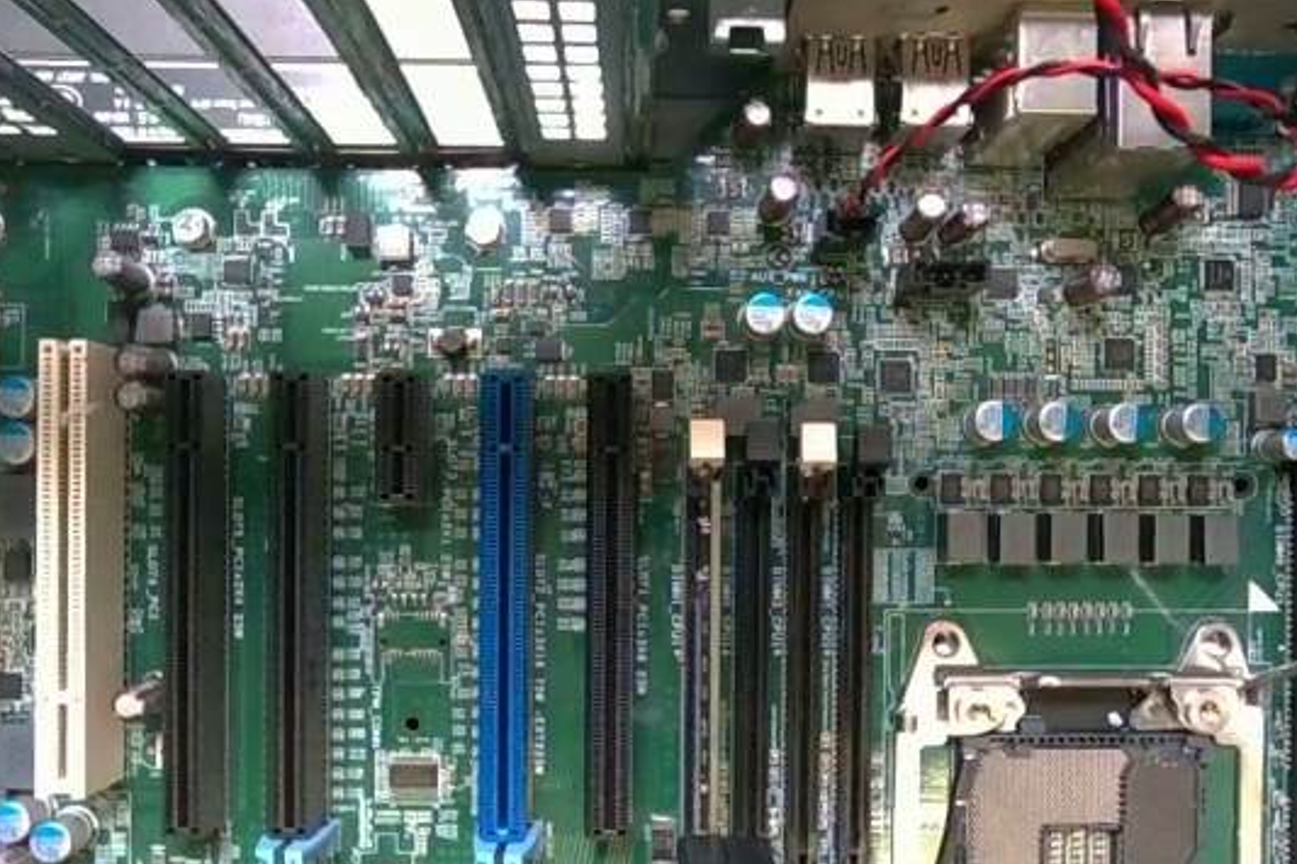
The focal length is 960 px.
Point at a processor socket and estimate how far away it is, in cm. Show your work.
Location: (1079, 826)
Edges: (894, 831), (1264, 831)
Span in the image = 1264 - 894 = 370 px
Physical span ≈ 7.7 cm
Depth = focal length · physical span / span in the image = 960 · 7.7 / 370 = 20.0 cm
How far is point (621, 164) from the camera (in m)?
0.192
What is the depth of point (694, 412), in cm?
19.4
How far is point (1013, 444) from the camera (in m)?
0.195
